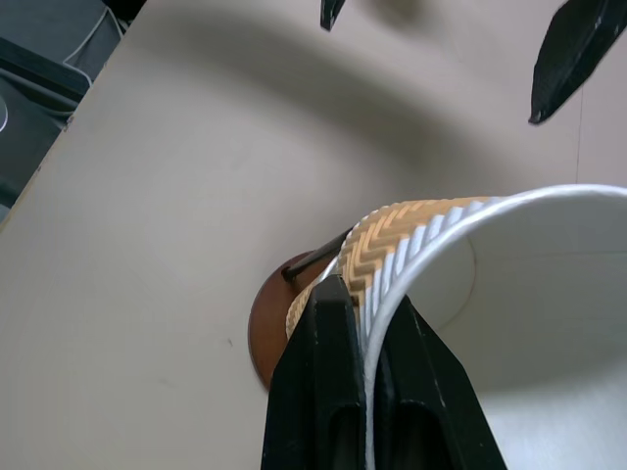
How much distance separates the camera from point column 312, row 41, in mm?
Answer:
Around 316 mm
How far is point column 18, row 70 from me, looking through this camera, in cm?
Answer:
Around 83.2 cm
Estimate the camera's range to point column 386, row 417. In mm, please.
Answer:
Around 60 mm
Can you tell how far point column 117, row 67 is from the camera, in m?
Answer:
Around 0.259 m
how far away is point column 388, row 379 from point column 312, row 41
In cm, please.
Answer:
Around 31.4 cm
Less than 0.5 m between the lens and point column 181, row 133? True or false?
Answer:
True
